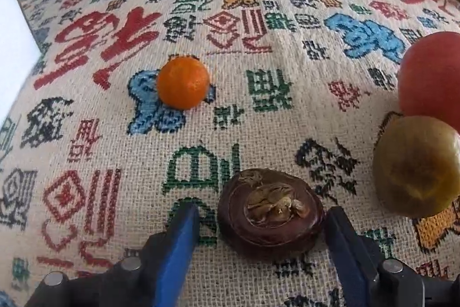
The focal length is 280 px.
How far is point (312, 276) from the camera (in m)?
0.108
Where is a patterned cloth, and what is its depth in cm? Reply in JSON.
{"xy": [90, 166], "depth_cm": 13.4}
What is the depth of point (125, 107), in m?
0.159
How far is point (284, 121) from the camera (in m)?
0.155
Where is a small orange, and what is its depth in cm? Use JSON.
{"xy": [183, 81], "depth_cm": 14.5}
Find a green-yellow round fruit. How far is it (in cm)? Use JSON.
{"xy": [419, 154], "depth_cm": 10.0}
